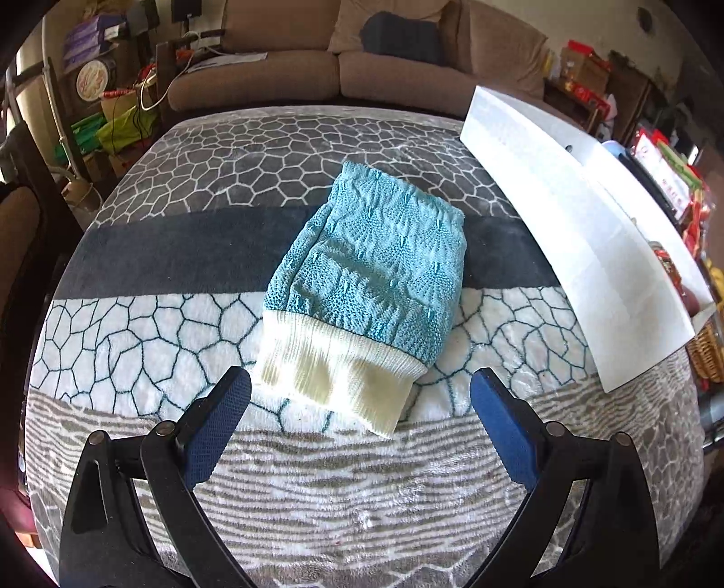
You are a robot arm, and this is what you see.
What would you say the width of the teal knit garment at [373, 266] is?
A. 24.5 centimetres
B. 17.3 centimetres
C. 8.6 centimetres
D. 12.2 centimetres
D
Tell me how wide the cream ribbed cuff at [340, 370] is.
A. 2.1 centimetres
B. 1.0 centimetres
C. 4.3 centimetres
C
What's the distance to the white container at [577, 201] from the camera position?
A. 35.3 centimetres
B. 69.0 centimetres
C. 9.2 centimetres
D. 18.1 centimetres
D
